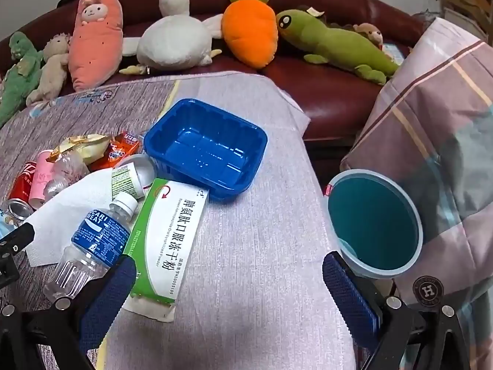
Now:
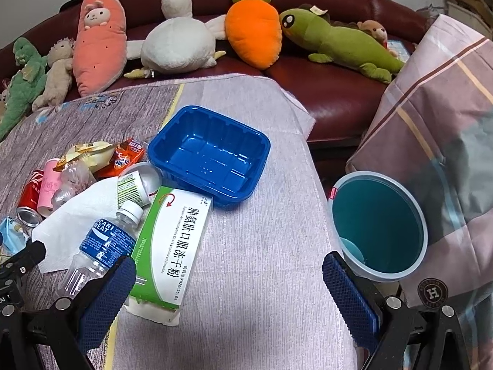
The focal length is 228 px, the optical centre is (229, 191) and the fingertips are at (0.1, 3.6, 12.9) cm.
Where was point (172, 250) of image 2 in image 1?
[168, 242]
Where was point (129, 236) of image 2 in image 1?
[123, 228]
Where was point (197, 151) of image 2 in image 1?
[193, 145]
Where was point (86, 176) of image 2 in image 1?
[80, 167]
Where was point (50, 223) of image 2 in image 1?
[41, 214]
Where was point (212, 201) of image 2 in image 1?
[208, 194]
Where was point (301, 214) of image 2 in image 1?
[298, 208]
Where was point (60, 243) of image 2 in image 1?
[52, 236]
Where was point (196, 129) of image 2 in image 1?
[192, 123]
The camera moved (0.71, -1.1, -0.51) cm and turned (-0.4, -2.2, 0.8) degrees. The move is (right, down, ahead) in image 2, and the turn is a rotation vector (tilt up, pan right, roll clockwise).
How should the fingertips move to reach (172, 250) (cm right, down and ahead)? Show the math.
Match in image 1: (168, 242)
Lens distortion: small
Corrected for the turn = (168, 242) rotated by (0.4, 2.2, -0.8) degrees = (178, 241)
Shift in y = 241 - 250 = -9 px, too small to triangulate
Depth by eye ~ 23.7 cm
Right of the camera ~ -6.1 cm
Down from the camera ~ 6.4 cm
Offset = (right, down, depth) - fingertips = (-6.1, 6.4, 23.7) - (0.1, 3.6, 12.9) = (-6.2, 2.8, 10.8) cm
Would closing now pinch that exact spot? no
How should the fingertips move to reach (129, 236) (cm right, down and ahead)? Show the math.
Match in image 1: (123, 228)
Lens distortion: too large to triangulate
Depth by eye ~ 24.4 cm
Right of the camera ~ -11.7 cm
Down from the camera ~ 5.2 cm
Offset = (right, down, depth) - fingertips = (-11.7, 5.2, 24.4) - (0.1, 3.6, 12.9) = (-11.8, 1.6, 11.5) cm
Would closing now pinch that exact spot? no
